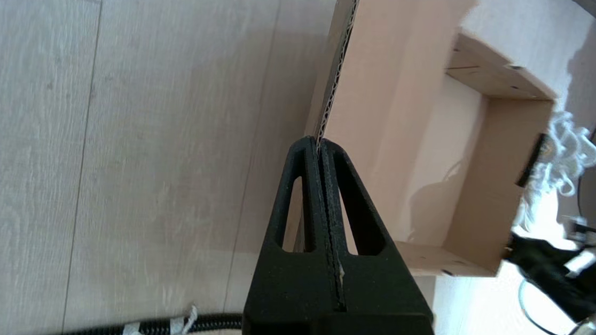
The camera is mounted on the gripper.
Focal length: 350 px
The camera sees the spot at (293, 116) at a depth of 0.52 metres.
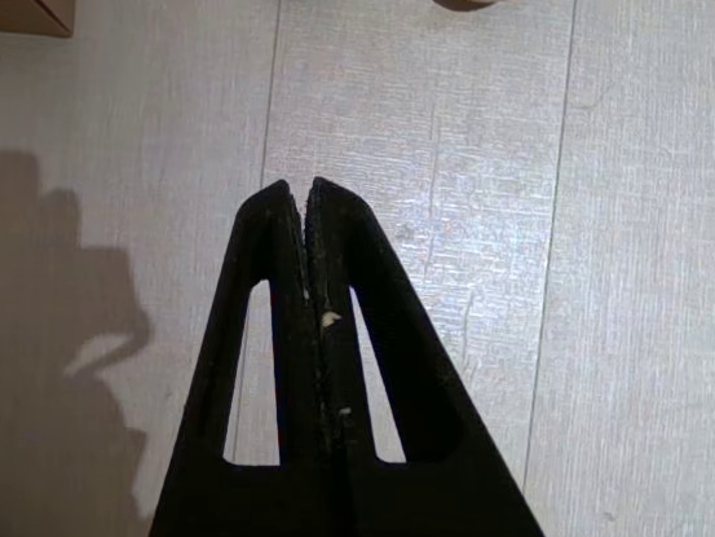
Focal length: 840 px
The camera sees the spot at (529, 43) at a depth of 0.59 metres.
